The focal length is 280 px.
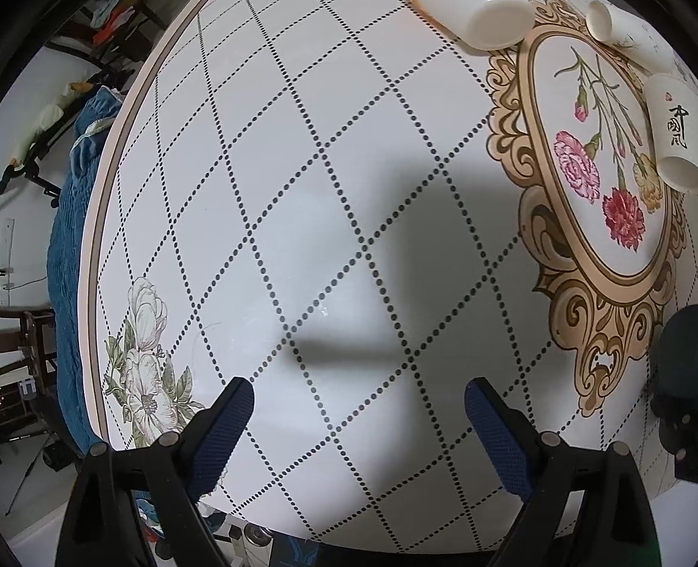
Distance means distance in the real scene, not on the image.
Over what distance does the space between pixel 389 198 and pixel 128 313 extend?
314 mm

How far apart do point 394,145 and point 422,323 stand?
5.85 inches

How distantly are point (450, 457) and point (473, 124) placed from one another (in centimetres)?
29.9

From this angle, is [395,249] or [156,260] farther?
[156,260]

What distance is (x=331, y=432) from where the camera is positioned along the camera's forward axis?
0.23m

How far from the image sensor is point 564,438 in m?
0.19

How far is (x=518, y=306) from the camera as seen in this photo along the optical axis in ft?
0.67

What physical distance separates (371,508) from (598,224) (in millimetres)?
358

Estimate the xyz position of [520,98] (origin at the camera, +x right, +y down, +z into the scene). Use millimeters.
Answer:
(165, -186, 198)

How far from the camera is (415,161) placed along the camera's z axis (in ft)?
0.70

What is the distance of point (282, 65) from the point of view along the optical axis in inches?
9.20

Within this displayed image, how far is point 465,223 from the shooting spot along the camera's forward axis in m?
0.21

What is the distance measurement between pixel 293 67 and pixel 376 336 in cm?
28.1

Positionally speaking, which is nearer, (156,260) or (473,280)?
(473,280)

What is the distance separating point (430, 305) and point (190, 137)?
29.9 centimetres

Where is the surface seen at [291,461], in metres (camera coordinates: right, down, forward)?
(-0.057, 0.170, 0.231)

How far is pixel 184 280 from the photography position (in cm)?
24.7

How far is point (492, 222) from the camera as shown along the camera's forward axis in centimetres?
20.6

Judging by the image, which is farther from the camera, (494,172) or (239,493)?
(239,493)

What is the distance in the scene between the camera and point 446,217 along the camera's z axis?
212 millimetres

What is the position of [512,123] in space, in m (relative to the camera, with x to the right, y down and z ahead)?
(0.146, -0.150, 0.199)
